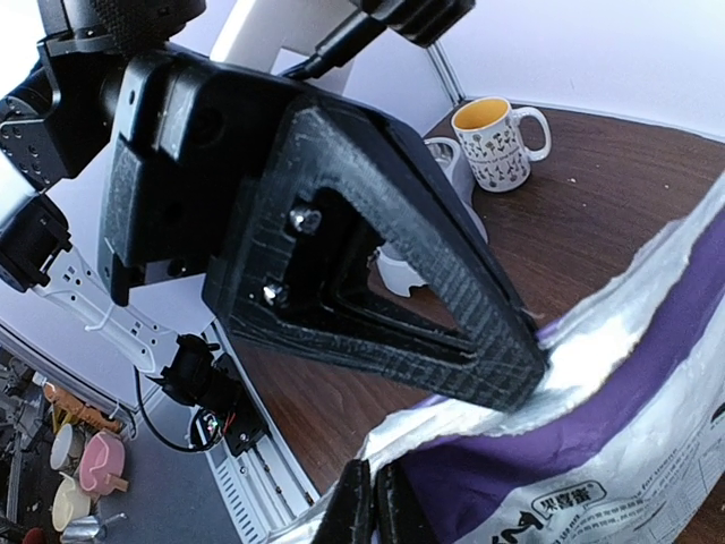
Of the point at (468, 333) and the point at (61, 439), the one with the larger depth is the point at (61, 439).
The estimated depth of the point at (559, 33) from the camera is 51 cm.
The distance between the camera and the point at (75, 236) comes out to 52 cm.
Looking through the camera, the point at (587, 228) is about 43 cm away.
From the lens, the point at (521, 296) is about 42 cm away.
